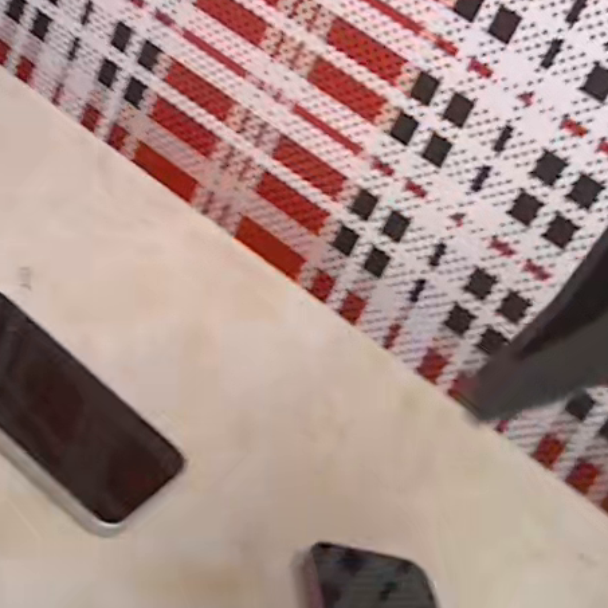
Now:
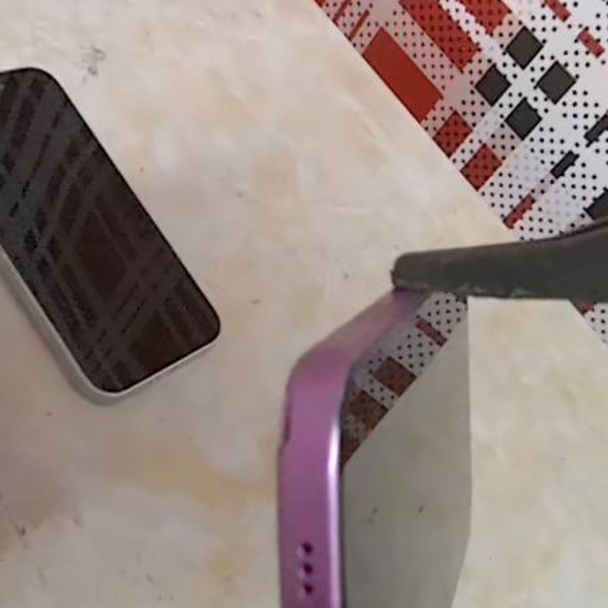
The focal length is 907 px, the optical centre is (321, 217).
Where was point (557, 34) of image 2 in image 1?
[388, 188]
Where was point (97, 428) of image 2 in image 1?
[108, 554]
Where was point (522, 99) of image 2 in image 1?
[372, 246]
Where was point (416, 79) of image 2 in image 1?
[282, 249]
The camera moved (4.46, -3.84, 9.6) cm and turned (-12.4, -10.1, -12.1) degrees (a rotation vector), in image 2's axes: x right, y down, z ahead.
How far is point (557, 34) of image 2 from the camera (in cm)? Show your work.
Match in image 1: (388, 188)
Lens distortion: small, but non-square pixels can throw off triangulation
Depth: about 58.8 cm
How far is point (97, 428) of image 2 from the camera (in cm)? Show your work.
Match in image 1: (108, 554)
Lens distortion: small, but non-square pixels can throw off triangulation
Depth: about 33.4 cm
